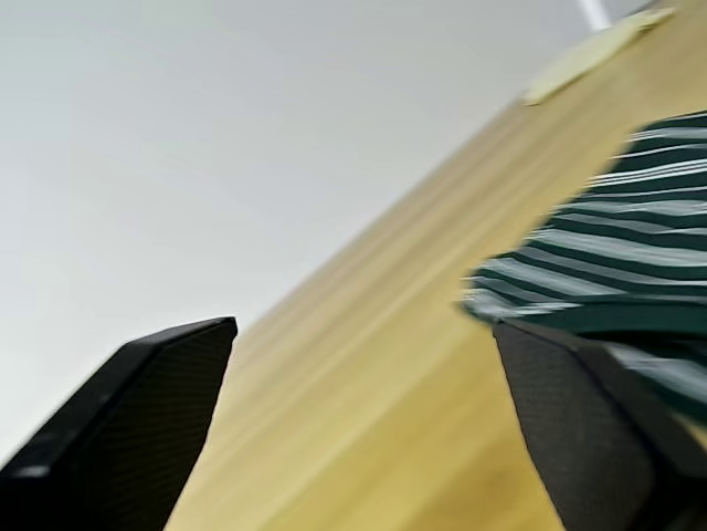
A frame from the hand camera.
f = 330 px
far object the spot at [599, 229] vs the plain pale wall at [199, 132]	The plain pale wall at [199, 132].
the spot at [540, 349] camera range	2.9 inches.
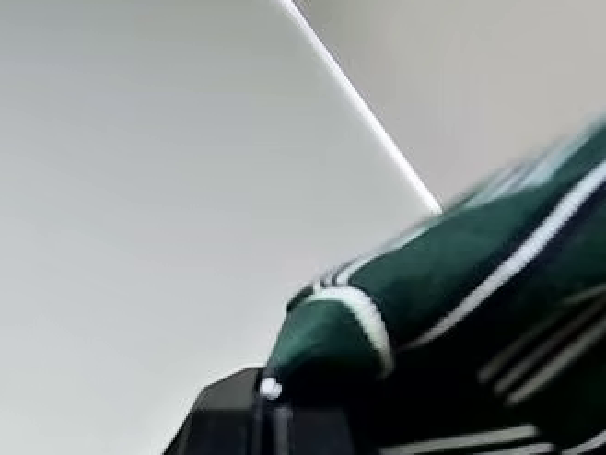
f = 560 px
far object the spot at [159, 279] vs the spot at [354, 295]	The spot at [159, 279].
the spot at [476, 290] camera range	3.4 inches.
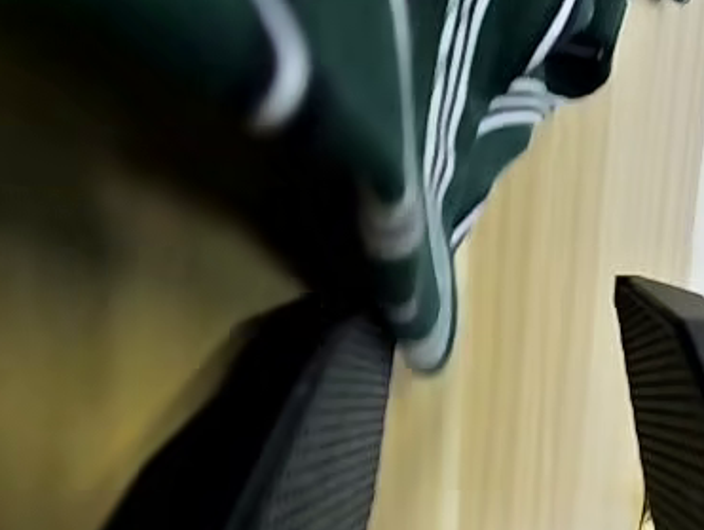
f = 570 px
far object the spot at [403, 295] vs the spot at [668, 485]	The spot at [403, 295].
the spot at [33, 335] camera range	2.9 inches.
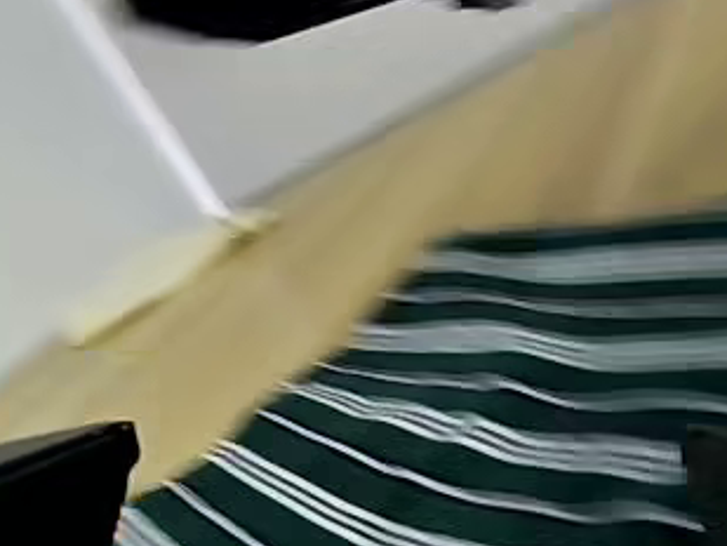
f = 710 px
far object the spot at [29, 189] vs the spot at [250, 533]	The spot at [29, 189].
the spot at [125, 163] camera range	33.9 inches.
